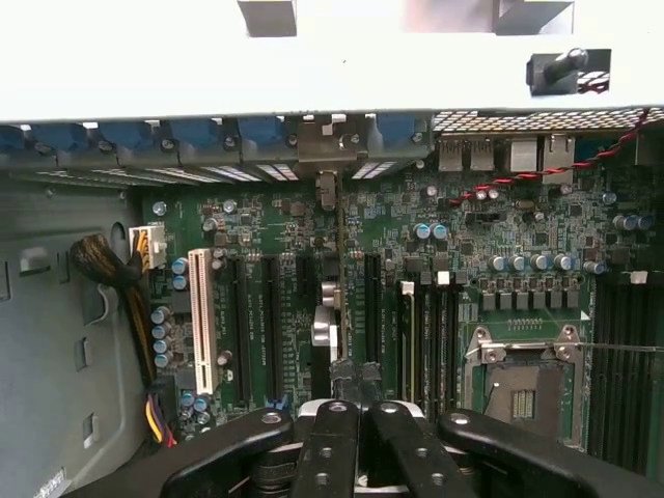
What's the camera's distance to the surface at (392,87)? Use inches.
3.6 in

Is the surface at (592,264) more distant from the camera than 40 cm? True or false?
false

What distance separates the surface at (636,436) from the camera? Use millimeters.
262 mm

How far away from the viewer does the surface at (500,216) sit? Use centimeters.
24.3 cm

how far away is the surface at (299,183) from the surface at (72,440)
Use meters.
0.171 m

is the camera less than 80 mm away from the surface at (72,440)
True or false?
false

